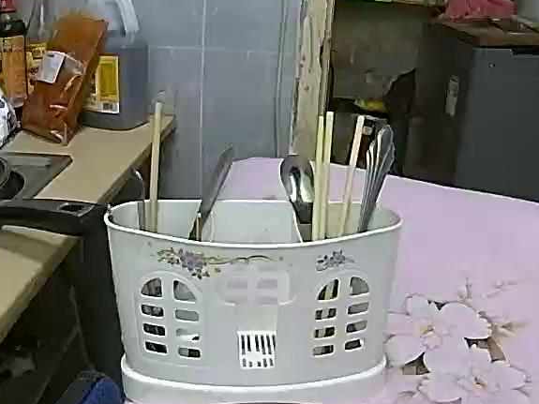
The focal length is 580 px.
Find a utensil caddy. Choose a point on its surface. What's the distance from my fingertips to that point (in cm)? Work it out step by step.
Where the fingertips would meet: pixel (339, 370), depth ≈ 13.1 cm
Utensil caddy: pixel (251, 313), depth ≈ 34.3 cm
Ahead = object depth - fingertip depth = 34.3 - 13.1 = 21.2 cm
Right of the fingertips ≈ -5.3 cm
Down from the fingertips ≈ 2.2 cm
Total distance = √(ahead² + right² + down²) = √(21.2² + (-5.3)² + 2.2²) = 22.0 cm
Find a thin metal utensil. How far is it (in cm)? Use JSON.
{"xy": [204, 216], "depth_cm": 37.9}
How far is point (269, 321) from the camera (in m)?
0.347
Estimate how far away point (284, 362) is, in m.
0.360
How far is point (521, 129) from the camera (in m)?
1.357
